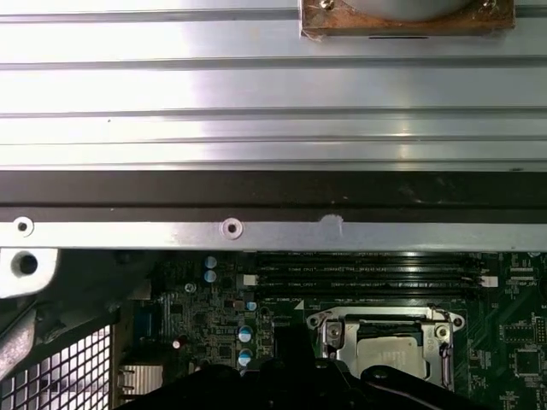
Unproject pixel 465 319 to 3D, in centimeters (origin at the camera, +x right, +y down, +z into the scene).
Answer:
(12.7, 7.3, 22.1)

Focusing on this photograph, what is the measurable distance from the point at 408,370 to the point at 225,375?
0.155m

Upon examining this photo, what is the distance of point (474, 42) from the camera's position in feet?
0.831

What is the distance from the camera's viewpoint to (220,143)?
25.6cm

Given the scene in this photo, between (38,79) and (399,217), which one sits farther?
(38,79)

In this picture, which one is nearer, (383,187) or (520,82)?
(383,187)

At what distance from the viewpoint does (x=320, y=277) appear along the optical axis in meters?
0.219

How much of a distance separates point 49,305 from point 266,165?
0.178 m

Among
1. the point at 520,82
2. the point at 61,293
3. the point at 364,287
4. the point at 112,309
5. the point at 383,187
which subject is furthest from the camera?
the point at 520,82

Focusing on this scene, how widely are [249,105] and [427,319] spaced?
194 millimetres

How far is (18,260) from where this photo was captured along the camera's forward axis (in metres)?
0.081

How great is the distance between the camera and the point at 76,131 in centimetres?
25.5

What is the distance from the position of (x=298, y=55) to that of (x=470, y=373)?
251mm

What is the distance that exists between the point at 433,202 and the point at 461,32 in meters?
0.240

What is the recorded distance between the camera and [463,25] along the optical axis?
246 millimetres

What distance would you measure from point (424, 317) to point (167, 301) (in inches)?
6.63

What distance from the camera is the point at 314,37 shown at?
0.831ft

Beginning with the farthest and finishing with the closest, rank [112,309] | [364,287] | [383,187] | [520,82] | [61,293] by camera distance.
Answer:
[520,82] > [364,287] > [112,309] > [61,293] > [383,187]

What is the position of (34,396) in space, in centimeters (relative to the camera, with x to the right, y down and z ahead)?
(-9.1, 7.2, 12.9)

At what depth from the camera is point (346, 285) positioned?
0.222m

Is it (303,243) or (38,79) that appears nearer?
(303,243)

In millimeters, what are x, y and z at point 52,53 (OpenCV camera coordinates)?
(-166, -117, 253)

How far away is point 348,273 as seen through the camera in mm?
222
